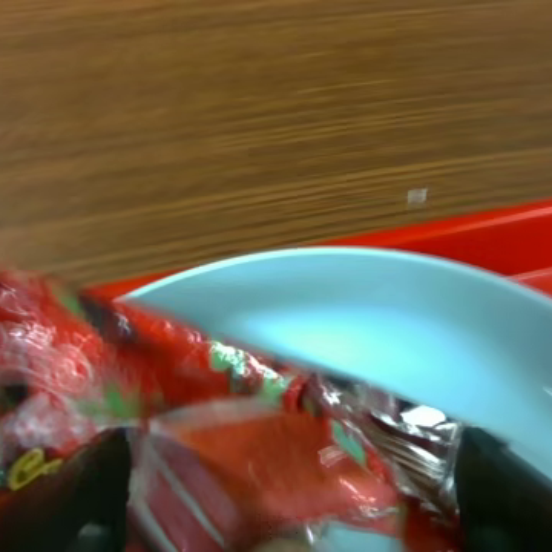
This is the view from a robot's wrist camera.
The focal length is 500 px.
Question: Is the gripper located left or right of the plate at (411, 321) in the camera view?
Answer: left

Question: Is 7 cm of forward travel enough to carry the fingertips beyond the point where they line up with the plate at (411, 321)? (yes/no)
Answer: yes

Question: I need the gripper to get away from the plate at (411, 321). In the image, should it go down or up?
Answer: down

